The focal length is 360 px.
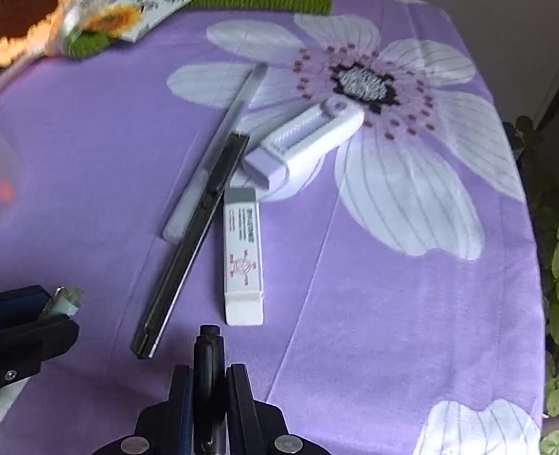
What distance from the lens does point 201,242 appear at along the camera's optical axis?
16.3 centimetres

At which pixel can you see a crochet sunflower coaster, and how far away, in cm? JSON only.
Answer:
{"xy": [10, 17], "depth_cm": 23.8}

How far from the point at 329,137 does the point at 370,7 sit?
0.227 metres

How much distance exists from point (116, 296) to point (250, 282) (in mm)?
63

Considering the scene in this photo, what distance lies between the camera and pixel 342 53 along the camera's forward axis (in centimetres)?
25.8

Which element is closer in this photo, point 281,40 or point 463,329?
point 463,329

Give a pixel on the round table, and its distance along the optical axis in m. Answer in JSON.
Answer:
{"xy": [415, 292], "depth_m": 0.157}

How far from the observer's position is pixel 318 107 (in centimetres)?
19.8

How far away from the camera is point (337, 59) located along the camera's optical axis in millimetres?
249

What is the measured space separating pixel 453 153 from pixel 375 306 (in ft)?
0.390

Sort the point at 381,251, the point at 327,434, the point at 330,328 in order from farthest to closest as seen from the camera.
1. the point at 381,251
2. the point at 330,328
3. the point at 327,434

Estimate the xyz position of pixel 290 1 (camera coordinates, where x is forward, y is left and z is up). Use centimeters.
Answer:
(28.6, -2.1, 20.8)

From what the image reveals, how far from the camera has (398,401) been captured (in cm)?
13.0

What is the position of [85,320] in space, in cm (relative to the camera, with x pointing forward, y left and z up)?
(14.4, 8.8, -4.1)

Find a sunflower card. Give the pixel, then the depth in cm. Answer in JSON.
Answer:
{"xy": [147, 2], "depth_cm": 26.6}

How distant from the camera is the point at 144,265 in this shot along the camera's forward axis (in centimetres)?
16.0

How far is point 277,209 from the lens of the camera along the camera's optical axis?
179mm

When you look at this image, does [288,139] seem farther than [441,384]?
Yes

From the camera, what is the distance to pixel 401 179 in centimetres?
19.1

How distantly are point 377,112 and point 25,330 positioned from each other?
22.4 cm
